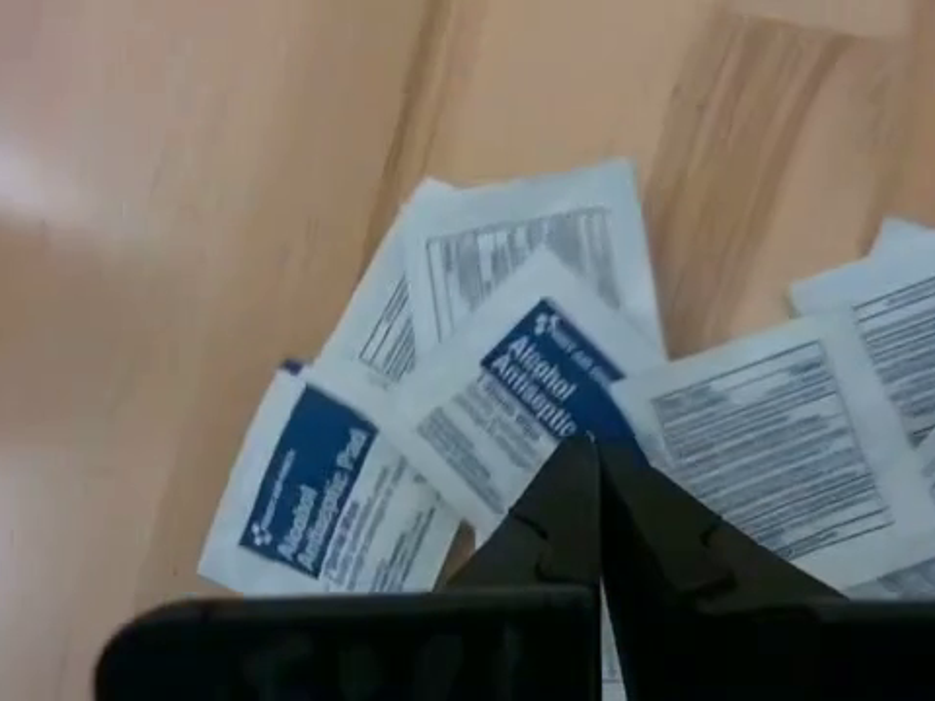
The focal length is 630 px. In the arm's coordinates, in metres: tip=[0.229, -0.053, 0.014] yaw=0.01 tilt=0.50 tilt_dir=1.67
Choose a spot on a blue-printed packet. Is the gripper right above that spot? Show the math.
Blue-printed packet: pixel (523, 380)
Where the gripper would land: (600, 463)
Offset right in the picture ≈ -0.015 m
Offset up in the picture ≈ 0.016 m
Picture right, in the arm's axes = (cos(yaw), sin(yaw)) = (cos(0.01), sin(0.01)) = (1.000, 0.010)
Picture up, in the arm's axes = (-sin(yaw), cos(yaw)) = (-0.010, 1.000)
Move = offset right · picture right + offset up · picture up = -0.015 · (1.000, 0.010) + 0.016 · (-0.010, 1.000) = (-0.015, 0.016) m
Goal = tip + move = (0.229, -0.053) + (-0.015, 0.016) = (0.214, -0.037) m
Length of the move = √((-0.015)² + 0.016²) = 0.022 m
Lined up (within 0.02 m)? 0.022 ≥ 0.02, so no
